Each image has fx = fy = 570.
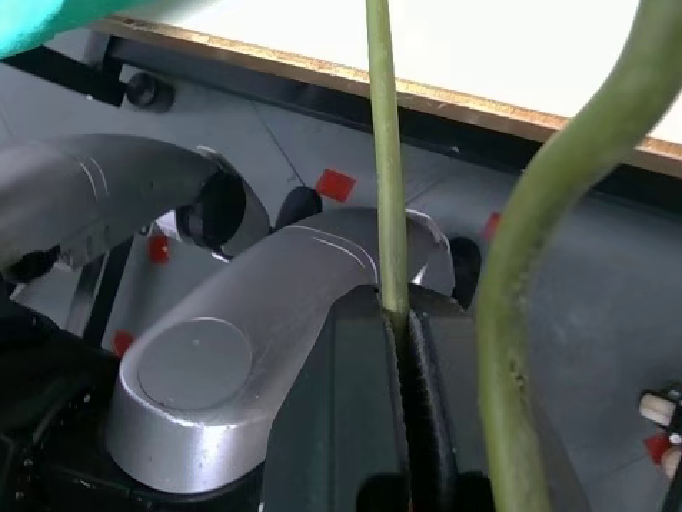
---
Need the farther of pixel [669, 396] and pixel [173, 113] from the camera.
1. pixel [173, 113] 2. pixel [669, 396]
1
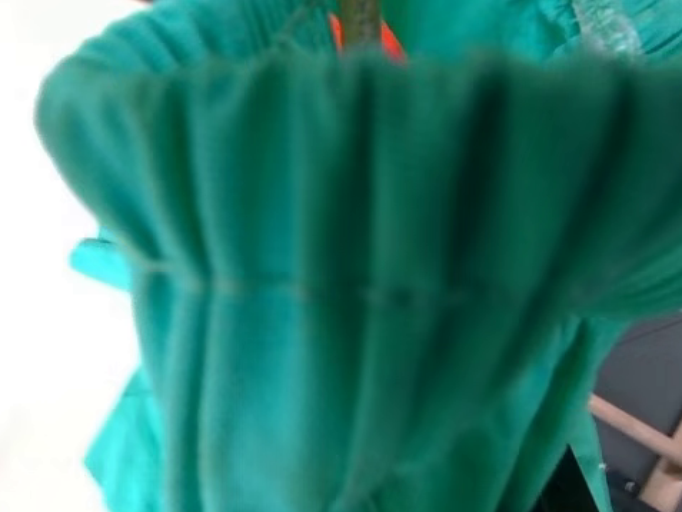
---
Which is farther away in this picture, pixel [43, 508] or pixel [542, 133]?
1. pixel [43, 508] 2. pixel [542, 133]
1
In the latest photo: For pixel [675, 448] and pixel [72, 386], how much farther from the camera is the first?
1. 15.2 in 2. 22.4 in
2
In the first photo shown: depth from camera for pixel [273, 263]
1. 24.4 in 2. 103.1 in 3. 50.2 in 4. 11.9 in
4
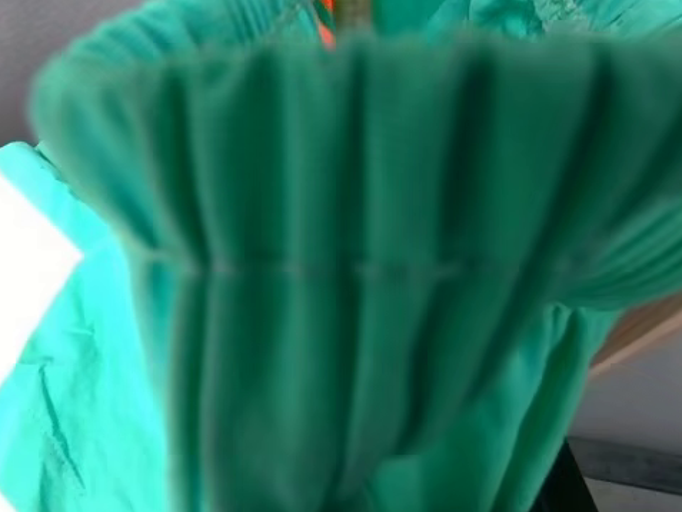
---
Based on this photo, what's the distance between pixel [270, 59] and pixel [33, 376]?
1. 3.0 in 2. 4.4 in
2
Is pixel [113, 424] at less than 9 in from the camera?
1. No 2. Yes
2
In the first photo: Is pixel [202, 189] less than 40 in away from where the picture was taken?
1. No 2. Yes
2
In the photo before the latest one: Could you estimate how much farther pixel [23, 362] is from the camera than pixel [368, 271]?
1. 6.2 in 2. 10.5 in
2
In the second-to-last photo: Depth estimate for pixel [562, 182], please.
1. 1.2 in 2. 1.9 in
2
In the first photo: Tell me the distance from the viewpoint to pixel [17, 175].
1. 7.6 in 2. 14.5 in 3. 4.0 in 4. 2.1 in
2
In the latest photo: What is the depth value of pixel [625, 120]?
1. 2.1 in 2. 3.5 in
1
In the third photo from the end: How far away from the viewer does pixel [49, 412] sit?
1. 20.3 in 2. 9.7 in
2
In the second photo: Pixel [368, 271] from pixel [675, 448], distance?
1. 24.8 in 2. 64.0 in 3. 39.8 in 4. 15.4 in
3
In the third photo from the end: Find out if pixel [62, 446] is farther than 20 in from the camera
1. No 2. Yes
1
